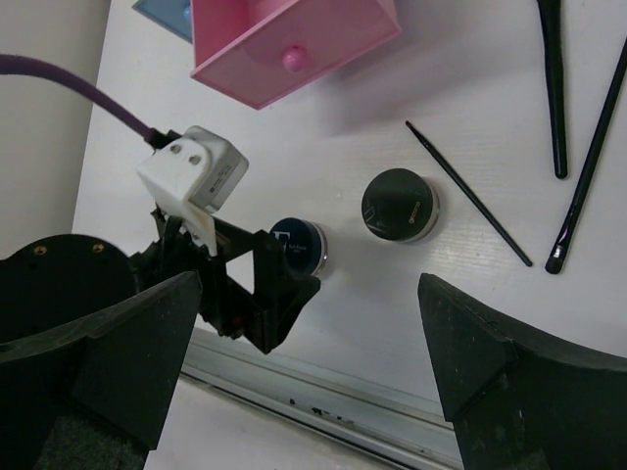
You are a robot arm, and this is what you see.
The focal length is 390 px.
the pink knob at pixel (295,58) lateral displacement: 1.5 centimeters to the left
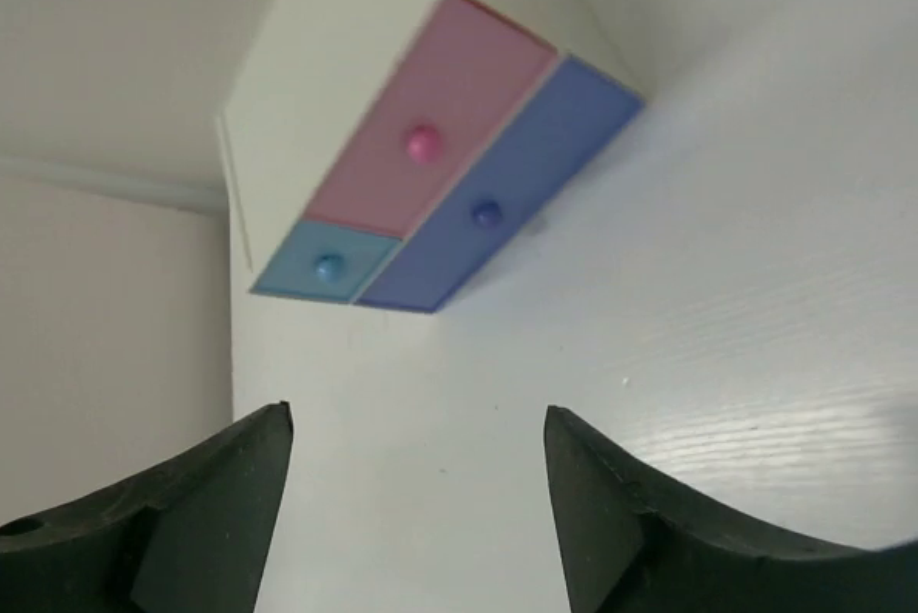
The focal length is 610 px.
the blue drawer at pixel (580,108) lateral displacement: 8.3 centimeters to the right
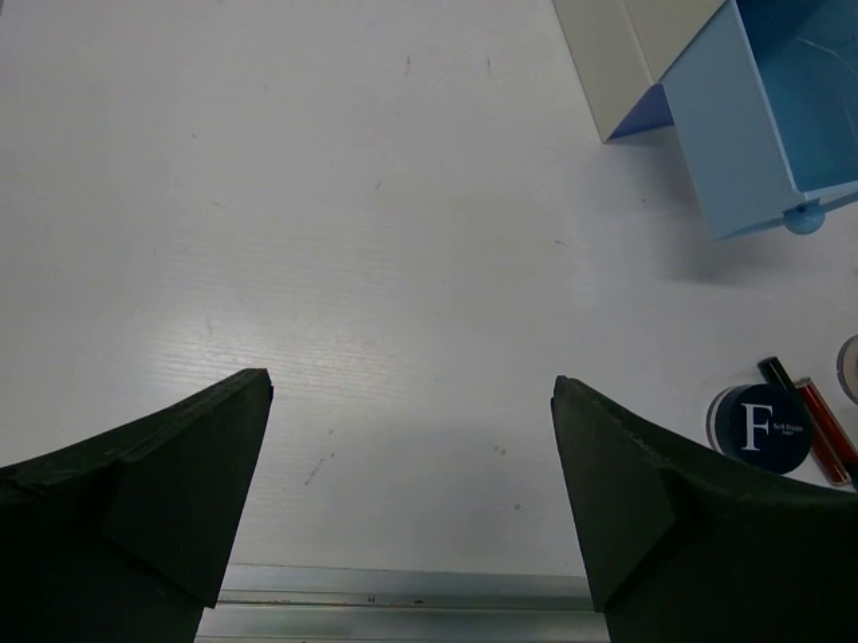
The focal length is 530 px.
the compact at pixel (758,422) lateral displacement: 23.2 centimeters to the right
